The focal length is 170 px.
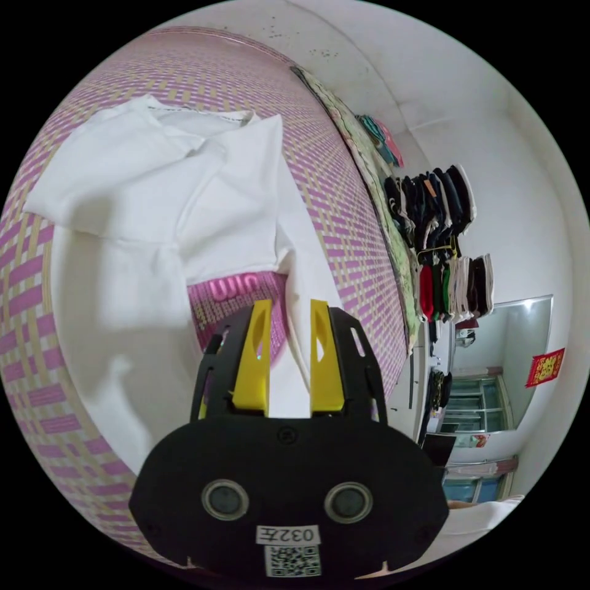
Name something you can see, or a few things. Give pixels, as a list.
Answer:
- heart (246, 295)

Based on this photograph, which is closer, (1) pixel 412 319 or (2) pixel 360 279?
(2) pixel 360 279

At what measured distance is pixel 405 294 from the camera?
0.788 metres

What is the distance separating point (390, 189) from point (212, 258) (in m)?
1.059

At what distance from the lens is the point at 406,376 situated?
1.780 meters

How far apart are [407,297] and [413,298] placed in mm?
92

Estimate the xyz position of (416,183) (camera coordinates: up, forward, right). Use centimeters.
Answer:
(66.4, 71.0, 67.1)

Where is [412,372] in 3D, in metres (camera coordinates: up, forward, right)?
(-0.877, 1.740, 1.391)

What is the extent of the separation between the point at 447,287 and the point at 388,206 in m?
0.542

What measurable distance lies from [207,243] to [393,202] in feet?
3.306

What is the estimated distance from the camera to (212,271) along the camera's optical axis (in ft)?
0.554

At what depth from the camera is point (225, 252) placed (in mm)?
180

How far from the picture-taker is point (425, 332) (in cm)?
163.8

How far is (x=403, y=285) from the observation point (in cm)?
78.4

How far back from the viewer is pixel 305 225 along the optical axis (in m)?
0.311

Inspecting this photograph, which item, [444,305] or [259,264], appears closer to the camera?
[259,264]

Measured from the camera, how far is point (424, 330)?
1637 millimetres

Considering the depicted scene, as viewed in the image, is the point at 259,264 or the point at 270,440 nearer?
the point at 270,440
